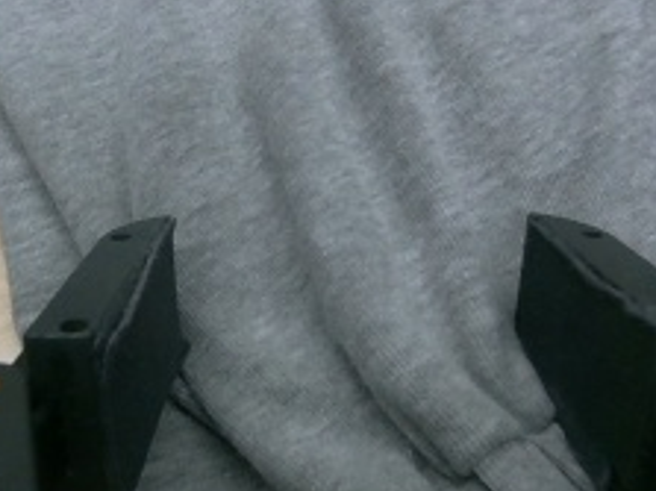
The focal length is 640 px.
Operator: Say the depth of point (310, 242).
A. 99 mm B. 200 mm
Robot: A. 99 mm
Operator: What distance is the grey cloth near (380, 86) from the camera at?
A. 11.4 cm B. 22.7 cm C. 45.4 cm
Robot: A. 11.4 cm
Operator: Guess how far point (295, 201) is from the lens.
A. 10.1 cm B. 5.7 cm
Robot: A. 10.1 cm
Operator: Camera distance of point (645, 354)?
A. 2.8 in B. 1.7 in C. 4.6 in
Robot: A. 2.8 in
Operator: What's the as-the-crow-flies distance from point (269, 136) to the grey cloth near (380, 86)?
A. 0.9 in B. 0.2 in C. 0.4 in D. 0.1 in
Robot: A. 0.9 in
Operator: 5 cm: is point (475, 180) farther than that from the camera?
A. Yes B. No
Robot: A. Yes
